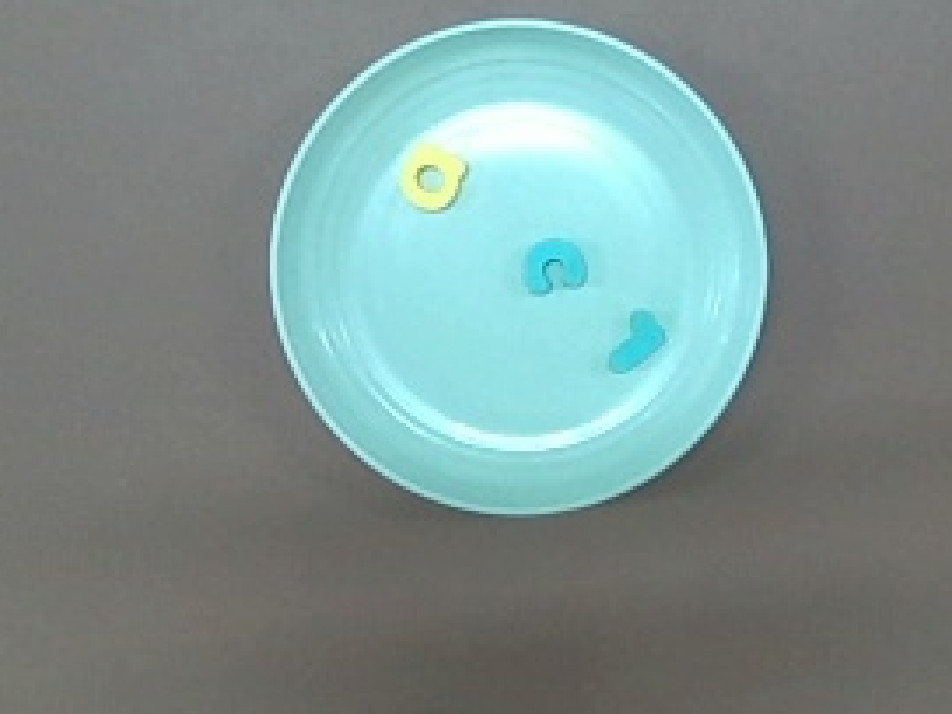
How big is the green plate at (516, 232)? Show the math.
True size ≈ 19.5 cm
Opposite edges: (271, 267), (764, 267)
Size in the image = 764 − 271 = 493 px
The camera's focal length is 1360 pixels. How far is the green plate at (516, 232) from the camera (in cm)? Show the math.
Depth = focal length × true size ÷ size in the image = 1360 × 19.5 ÷ 493 = 53.8 cm
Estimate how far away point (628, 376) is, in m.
0.559
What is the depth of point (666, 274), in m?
0.553
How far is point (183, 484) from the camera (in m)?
0.577
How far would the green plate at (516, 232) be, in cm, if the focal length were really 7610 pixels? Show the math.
Depth = focal length × true size ÷ size in the image = 7610 × 19.5 ÷ 493 = 301.0 cm
